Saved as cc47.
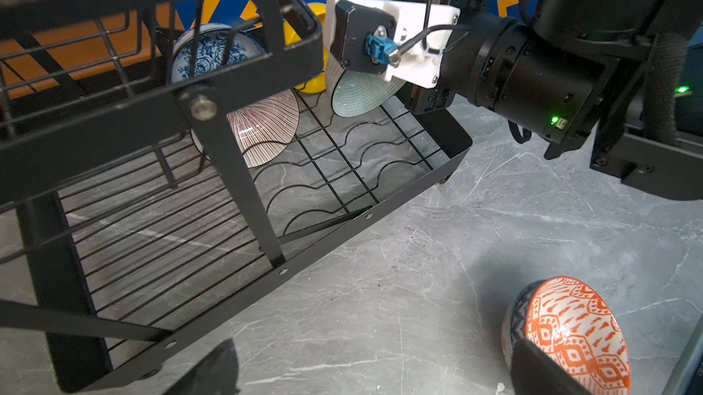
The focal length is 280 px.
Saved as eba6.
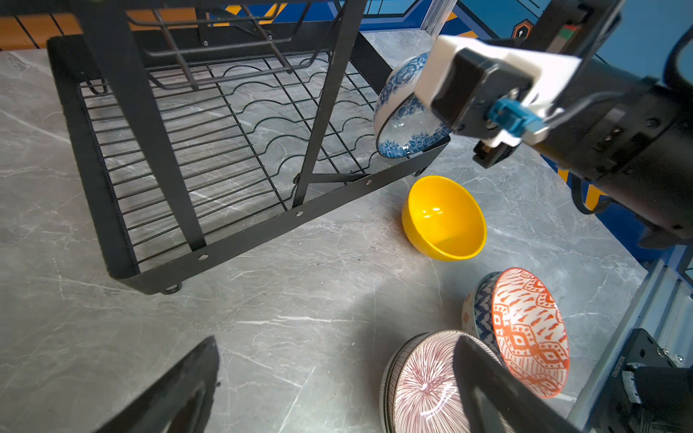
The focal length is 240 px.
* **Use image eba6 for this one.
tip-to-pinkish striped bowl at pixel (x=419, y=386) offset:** 3.3 in to the right / 6.4 in down / 3.1 in forward
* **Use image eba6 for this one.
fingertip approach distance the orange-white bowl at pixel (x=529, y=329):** 5.5 in
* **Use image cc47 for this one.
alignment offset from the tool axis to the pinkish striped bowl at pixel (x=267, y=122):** 5.2 in to the left / 0.2 in up
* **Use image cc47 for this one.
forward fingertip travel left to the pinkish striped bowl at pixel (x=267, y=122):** 11.5 in
